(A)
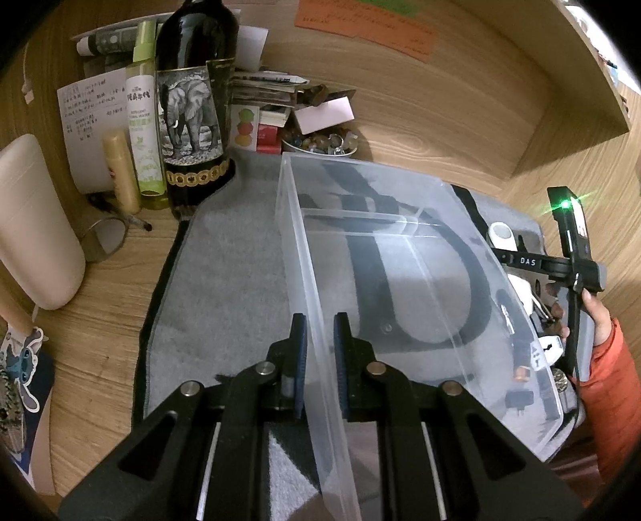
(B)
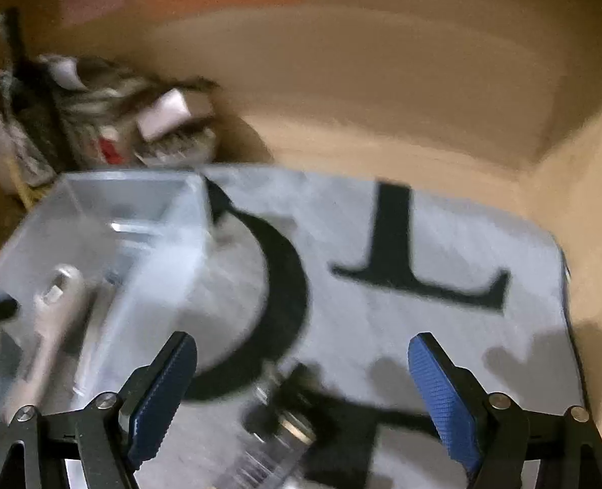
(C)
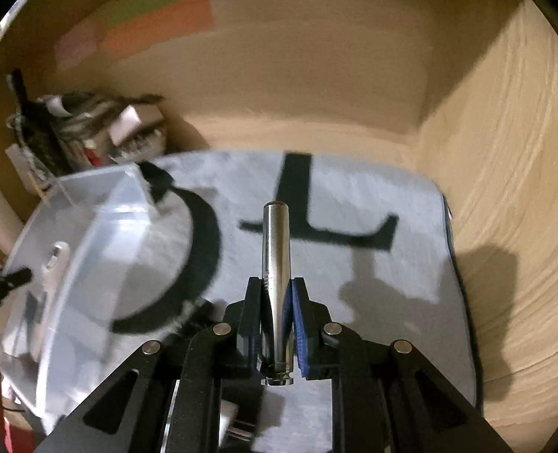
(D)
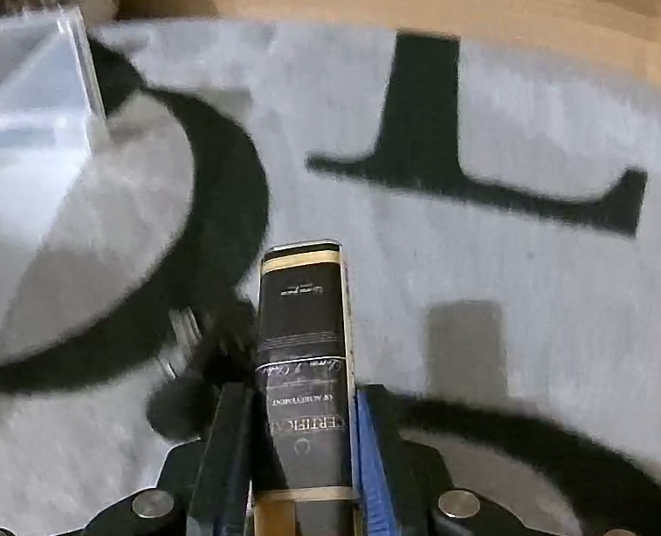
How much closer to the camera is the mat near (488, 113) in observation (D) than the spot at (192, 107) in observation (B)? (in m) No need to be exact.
0.04 m

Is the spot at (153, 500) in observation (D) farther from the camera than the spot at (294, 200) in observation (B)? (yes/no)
No

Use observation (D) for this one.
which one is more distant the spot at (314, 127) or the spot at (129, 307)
The spot at (314, 127)

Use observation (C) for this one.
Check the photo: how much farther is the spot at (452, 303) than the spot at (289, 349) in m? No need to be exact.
0.07 m

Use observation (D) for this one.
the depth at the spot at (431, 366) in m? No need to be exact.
0.19 m

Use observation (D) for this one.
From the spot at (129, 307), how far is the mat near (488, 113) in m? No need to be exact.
0.21 m

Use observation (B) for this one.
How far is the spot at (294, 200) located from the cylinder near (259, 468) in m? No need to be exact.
0.26 m

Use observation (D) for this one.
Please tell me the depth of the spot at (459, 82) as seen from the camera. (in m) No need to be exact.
0.30 m

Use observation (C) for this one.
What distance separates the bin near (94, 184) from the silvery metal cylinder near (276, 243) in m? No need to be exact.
0.25 m

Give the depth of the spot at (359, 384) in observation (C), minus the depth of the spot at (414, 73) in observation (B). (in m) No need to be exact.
-0.25 m

